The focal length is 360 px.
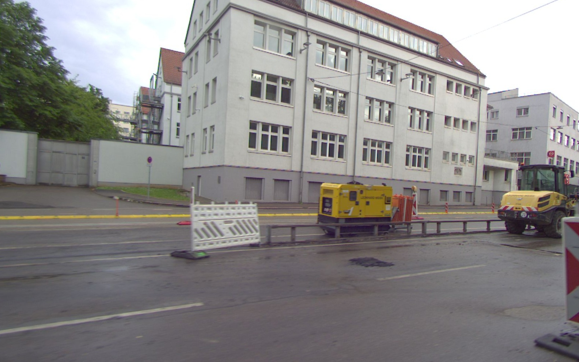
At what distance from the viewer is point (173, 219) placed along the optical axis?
1340cm

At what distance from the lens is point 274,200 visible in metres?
28.2

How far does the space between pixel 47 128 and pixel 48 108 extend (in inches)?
123

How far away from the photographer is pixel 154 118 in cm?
5864

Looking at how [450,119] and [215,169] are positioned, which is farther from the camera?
[450,119]

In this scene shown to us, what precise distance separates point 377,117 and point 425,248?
30.8 meters

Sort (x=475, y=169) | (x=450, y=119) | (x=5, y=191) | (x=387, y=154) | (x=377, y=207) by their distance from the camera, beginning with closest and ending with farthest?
(x=377, y=207) → (x=5, y=191) → (x=387, y=154) → (x=450, y=119) → (x=475, y=169)

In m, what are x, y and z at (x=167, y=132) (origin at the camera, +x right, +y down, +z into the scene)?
(-18.15, -6.99, 54.55)

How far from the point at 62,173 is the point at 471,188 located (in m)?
42.9

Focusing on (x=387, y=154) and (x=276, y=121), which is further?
(x=387, y=154)

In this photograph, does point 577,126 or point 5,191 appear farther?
point 577,126

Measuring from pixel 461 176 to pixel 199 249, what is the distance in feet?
130

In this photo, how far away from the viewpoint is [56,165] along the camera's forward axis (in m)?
33.2

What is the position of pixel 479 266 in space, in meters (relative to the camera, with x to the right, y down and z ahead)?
(3.83, 1.65, 7.09)

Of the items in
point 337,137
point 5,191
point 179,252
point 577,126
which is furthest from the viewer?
point 577,126

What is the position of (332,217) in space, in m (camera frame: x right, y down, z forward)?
(1.31, 1.06, 10.86)

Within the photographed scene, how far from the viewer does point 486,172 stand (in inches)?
1838

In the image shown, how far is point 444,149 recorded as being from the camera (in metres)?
39.5

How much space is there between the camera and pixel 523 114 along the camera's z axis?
5686cm

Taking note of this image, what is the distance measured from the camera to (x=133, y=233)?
992 cm

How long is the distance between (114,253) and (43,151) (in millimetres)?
31122

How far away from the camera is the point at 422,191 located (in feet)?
124

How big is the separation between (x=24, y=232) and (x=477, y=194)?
44.1m
